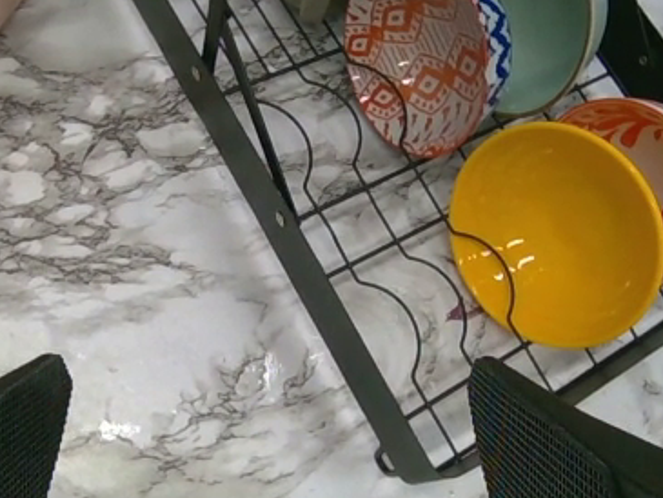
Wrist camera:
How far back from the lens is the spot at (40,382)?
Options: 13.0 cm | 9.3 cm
13.0 cm
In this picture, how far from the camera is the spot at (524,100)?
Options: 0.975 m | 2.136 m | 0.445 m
0.445 m
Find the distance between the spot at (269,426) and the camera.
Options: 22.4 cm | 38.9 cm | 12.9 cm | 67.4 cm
38.9 cm
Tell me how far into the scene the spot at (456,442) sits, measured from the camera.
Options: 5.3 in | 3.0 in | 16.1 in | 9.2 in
16.1 in
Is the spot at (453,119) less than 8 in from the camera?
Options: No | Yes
No
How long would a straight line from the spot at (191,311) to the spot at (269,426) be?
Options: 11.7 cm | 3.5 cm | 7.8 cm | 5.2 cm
7.8 cm
